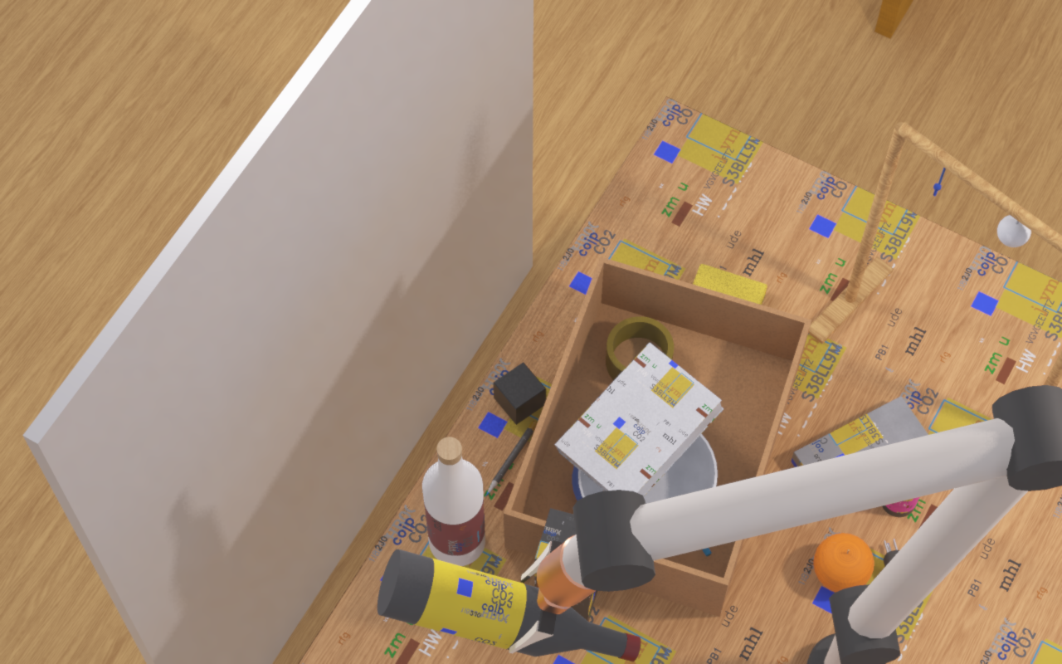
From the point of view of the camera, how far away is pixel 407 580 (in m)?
2.196

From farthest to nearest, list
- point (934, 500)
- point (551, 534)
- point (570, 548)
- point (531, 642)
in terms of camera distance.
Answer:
point (934, 500) → point (551, 534) → point (531, 642) → point (570, 548)

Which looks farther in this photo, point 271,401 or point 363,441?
point 363,441

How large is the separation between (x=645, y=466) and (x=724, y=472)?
0.559 ft

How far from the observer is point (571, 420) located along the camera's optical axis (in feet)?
9.058

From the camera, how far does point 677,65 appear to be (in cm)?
394.3

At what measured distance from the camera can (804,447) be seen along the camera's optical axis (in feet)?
8.888

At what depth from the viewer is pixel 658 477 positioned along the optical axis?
2623 mm

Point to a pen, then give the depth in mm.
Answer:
[513,456], 2729 mm

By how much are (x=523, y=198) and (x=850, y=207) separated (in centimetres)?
72.9

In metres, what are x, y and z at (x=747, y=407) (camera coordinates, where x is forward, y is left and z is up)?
(2.770, -0.299, -0.105)

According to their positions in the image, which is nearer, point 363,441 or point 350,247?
point 350,247

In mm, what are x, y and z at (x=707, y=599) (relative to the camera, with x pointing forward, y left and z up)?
(2594, -228, -347)

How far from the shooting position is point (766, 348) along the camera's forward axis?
2.796m

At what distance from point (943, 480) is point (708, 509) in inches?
9.03

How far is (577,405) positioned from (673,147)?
44.9cm

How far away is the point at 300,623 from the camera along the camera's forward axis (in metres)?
3.415

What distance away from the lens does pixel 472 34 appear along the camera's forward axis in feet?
9.288
